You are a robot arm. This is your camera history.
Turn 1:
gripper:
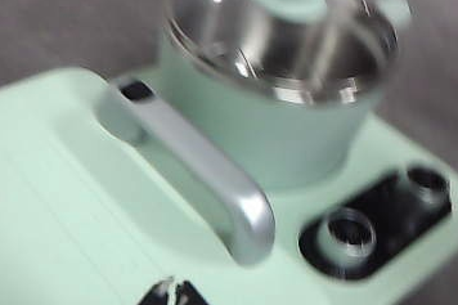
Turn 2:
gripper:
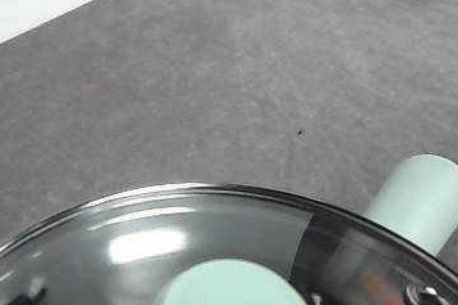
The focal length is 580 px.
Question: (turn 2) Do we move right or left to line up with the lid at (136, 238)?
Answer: Left

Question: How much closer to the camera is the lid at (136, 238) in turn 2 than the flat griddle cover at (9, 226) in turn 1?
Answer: 5.4 inches

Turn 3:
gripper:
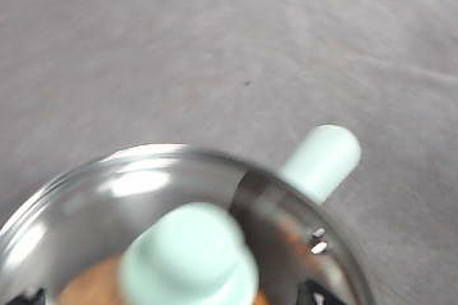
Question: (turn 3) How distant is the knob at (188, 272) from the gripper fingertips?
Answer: Around 3.0 inches

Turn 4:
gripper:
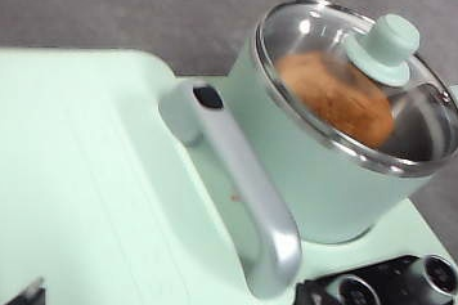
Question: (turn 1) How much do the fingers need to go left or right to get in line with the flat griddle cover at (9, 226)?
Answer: Left by 3.5 inches

